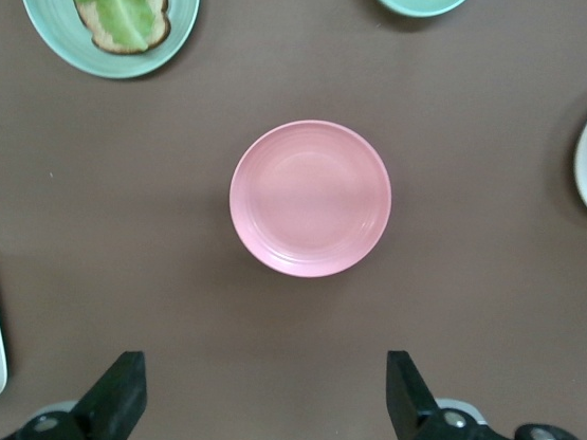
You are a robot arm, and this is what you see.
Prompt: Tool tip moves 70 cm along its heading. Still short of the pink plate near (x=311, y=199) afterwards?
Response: no

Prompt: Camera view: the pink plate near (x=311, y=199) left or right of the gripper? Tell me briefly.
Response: For the pink plate near (x=311, y=199), it's right.

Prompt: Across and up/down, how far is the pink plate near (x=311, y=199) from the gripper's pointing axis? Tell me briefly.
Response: Move the gripper 3.3 cm right and 3.8 cm up.

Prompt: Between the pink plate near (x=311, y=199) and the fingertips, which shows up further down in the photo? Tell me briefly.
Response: The fingertips are further down in the photo.

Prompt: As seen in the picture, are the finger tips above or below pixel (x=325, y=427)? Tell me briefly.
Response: In the picture, the finger tips are above pixel (x=325, y=427).

